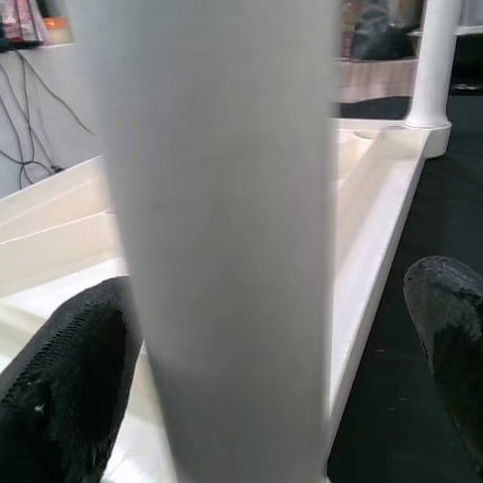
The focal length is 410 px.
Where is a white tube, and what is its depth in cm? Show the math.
Position in the image: (427, 113)
Opposite edges: (417, 61), (451, 65)
Size in pixels = √((451 − 417)² + (65 − 61)²) = 34 px
True size ≈ 3.6 cm
Distance from the camera = focal length × true size ÷ size in pixels = 410 × 3.6 ÷ 34 = 43.4 cm
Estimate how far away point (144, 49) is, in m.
0.057
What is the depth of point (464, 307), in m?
0.074
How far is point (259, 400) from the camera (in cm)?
7.4
